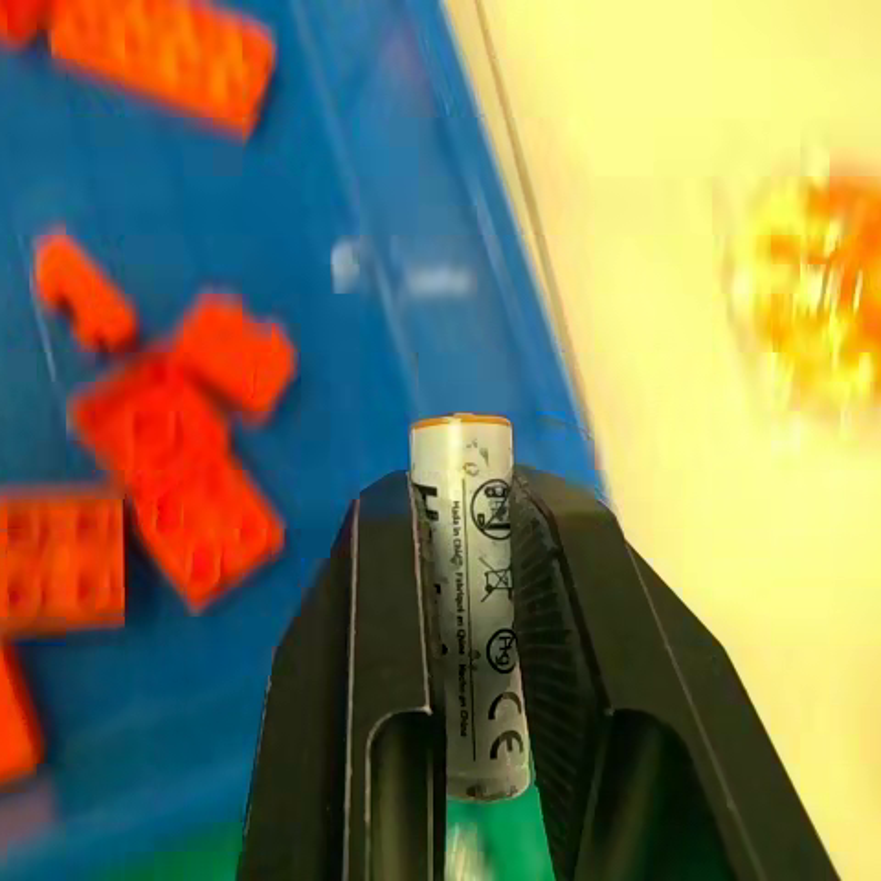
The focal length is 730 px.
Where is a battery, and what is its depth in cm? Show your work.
Position in the image: (463, 454)
Opposite edges: (459, 413), (481, 800)
Size in pixels = sqrt((481 - 459)^2 + (800 - 413)^2) = 388 px
Physical size: about 4.7 cm
Distance = focal length * physical size / size in pixels = 730 * 4.7 / 388 = 8.8 cm
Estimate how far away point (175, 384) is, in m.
0.196
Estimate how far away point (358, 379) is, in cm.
22.2
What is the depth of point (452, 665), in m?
0.087
